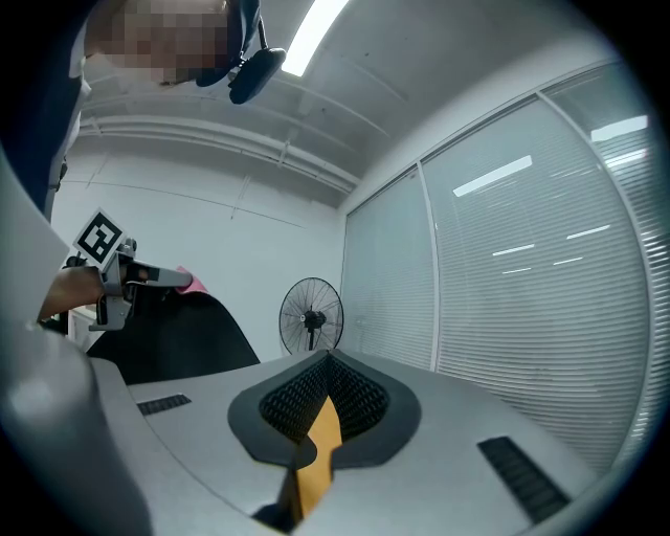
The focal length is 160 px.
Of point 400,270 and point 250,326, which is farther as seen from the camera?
point 250,326

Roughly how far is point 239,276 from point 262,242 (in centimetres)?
43.5

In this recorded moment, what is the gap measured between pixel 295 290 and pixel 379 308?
740 millimetres

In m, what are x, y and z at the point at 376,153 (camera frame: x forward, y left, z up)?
(1.577, -0.492, 1.404)

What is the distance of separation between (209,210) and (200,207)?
0.117 metres

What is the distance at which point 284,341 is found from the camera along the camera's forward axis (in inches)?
50.77

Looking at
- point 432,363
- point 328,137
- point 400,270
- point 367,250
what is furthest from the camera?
point 328,137

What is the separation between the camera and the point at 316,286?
1.426m

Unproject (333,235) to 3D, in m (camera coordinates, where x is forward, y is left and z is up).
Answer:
(2.034, 0.016, 0.487)

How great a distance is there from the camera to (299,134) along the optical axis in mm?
1711

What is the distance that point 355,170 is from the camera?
6.369 feet

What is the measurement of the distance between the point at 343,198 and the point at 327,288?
1.347 meters

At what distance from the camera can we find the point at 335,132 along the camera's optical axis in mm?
1694

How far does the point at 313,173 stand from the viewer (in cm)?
164.8

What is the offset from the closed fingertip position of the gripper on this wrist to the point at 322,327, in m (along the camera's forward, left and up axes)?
(1.266, 0.098, -0.440)

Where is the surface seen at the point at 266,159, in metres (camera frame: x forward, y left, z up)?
(1.436, 0.744, 1.231)

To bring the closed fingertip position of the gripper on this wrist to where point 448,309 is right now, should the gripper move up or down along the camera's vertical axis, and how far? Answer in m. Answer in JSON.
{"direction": "down", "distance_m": 0.145}

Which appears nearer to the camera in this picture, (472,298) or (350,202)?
(472,298)

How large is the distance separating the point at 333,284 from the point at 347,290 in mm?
227

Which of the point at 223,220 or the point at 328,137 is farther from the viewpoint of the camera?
the point at 328,137

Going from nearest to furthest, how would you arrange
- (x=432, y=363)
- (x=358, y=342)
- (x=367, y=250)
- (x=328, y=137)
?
(x=432, y=363) → (x=358, y=342) → (x=367, y=250) → (x=328, y=137)

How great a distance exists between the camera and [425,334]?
0.811 m

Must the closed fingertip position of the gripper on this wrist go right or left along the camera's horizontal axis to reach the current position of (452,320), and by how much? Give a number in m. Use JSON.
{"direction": "right", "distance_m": 0.622}

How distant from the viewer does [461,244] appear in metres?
0.725

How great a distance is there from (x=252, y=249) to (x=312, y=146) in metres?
1.681

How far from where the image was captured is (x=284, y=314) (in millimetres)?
1354

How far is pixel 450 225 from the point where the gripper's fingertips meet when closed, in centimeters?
102.6
